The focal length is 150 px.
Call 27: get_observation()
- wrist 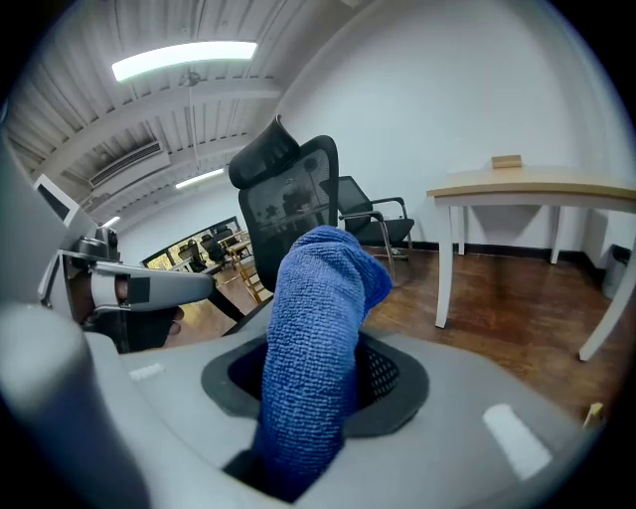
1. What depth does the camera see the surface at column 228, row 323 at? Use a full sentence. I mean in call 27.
The surface at column 228, row 323 has a depth from the camera of 4.6ft.
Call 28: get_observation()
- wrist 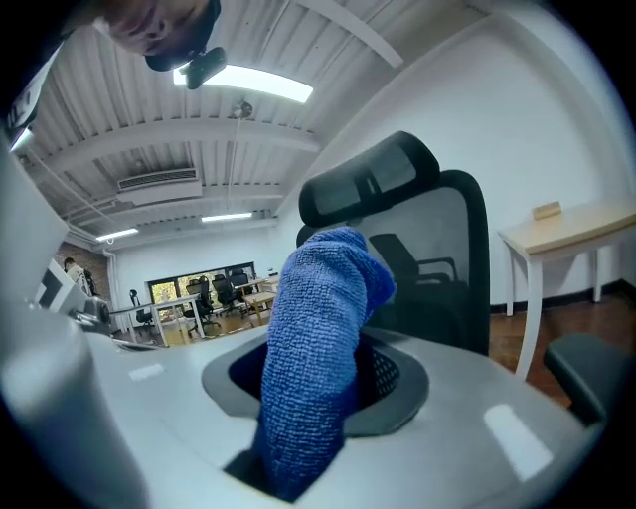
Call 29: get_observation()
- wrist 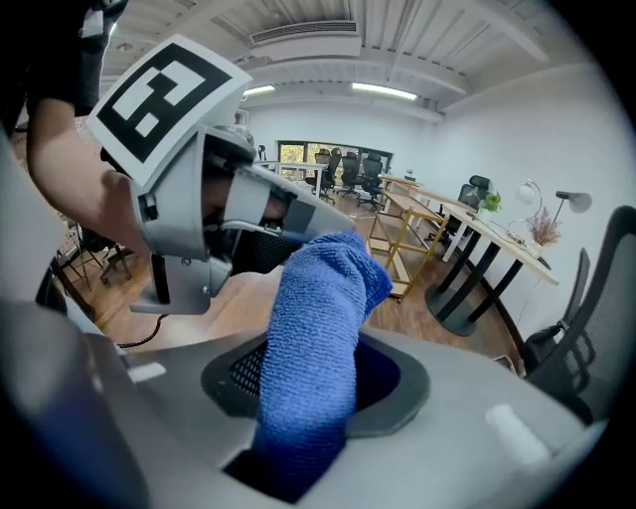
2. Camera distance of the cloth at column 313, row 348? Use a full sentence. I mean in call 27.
The image puts the cloth at column 313, row 348 at a depth of 0.2ft.
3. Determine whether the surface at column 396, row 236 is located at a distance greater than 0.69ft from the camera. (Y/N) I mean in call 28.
Y
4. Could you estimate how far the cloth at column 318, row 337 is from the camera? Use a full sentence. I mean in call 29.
From where the picture was taken, the cloth at column 318, row 337 is about 0.2ft away.
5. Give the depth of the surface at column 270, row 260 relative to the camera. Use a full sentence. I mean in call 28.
The surface at column 270, row 260 appears at a camera distance of 16.0ft.
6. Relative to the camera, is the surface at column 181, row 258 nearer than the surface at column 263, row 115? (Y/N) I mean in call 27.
N
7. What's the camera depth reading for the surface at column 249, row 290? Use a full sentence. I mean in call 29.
Judging by eye, the surface at column 249, row 290 is 3.4ft from the camera.
